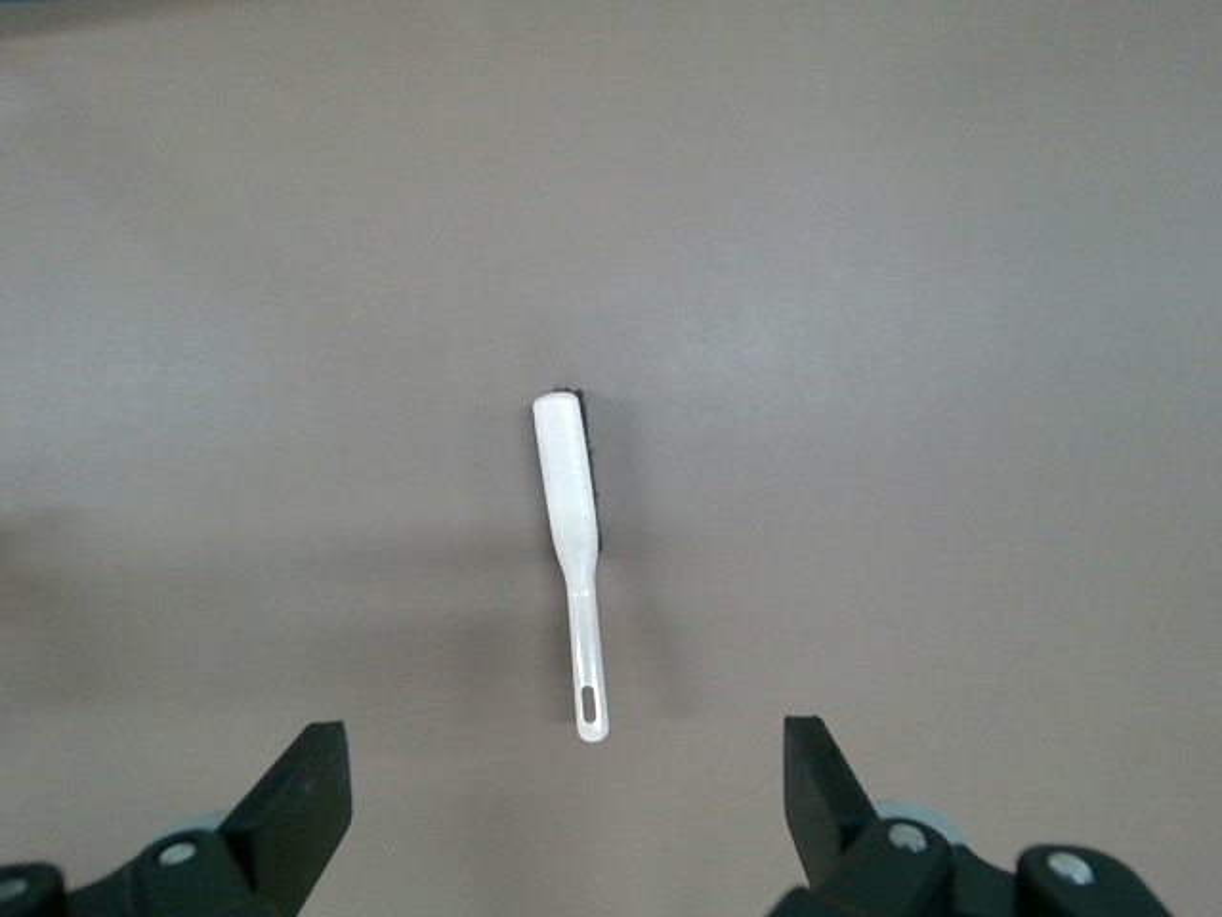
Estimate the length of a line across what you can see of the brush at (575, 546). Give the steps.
Actual size ~ 28.1 cm
Edges: (556, 393), (600, 739)
Size in the image = sqrt((600 - 556)**2 + (739 - 393)**2) = 349 px
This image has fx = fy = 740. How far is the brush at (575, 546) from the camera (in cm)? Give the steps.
Distance = focal length * actual size / size in the image = 740 * 28.1 / 349 = 59.6 cm
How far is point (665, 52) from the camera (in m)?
0.618
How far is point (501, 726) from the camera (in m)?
0.661
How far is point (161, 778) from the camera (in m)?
0.680
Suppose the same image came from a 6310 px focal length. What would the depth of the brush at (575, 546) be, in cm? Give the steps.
Distance = focal length * actual size / size in the image = 6310 * 28.1 / 349 = 508.1 cm
